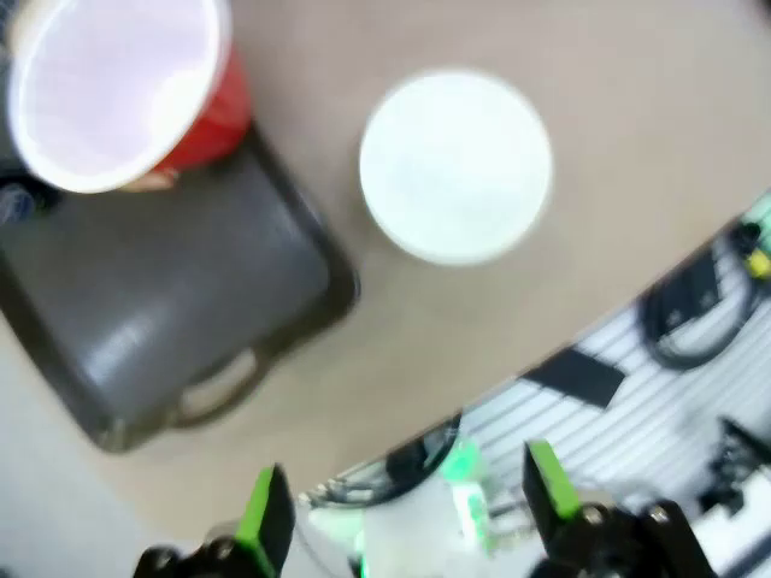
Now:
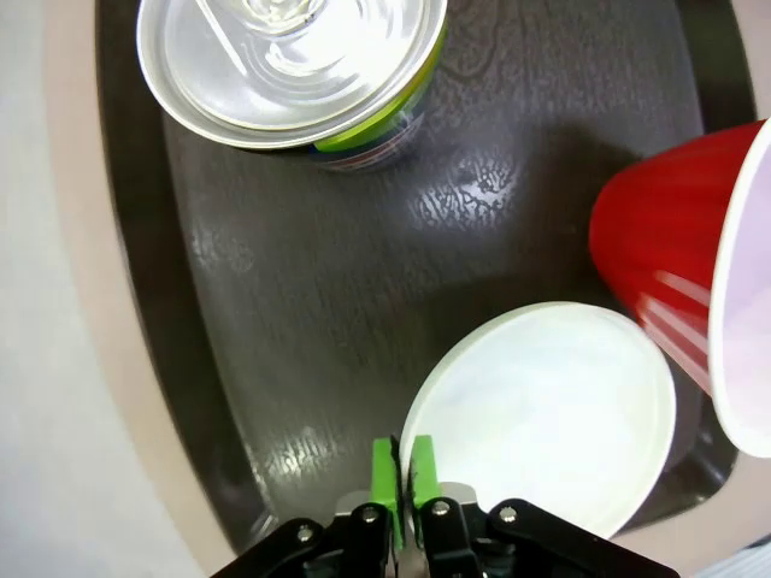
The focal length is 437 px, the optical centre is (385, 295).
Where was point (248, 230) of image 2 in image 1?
[31, 259]
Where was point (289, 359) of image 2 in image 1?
[67, 313]
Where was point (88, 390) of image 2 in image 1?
[13, 383]
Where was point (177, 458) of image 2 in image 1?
[57, 400]
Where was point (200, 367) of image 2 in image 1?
[38, 336]
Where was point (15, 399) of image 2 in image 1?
out of view
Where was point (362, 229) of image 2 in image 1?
[63, 234]
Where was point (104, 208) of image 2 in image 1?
out of view
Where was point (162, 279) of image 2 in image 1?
[8, 299]
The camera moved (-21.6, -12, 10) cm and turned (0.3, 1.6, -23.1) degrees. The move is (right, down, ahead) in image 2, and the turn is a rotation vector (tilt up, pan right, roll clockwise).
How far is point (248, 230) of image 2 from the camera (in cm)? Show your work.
In image 1: (31, 259)
Lens distortion: too large to triangulate
Depth ≈ 17.7 cm
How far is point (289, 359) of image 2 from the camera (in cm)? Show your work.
In image 1: (67, 313)
Lens distortion: too large to triangulate
Depth ≈ 19.2 cm
